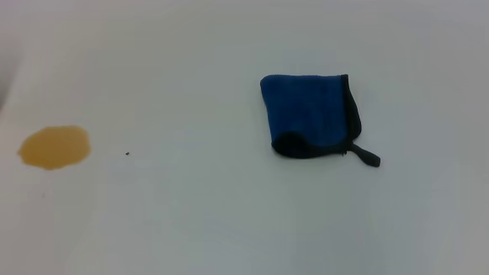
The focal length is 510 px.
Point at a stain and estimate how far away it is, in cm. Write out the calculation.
Location: (55, 147)
Endpoints: (19, 153), (89, 142)
Apparent span = √((89 − 19)² + (153 − 142)²) = 71 px
Actual span ≈ 7.9 cm
Distance from the camera = focal length × actual span / apparent span = 510 × 7.9 / 71 = 56.7 cm
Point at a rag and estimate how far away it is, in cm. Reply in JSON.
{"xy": [307, 113], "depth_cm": 60.5}
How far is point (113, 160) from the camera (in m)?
0.589
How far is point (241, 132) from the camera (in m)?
0.611
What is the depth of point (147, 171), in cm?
58.0
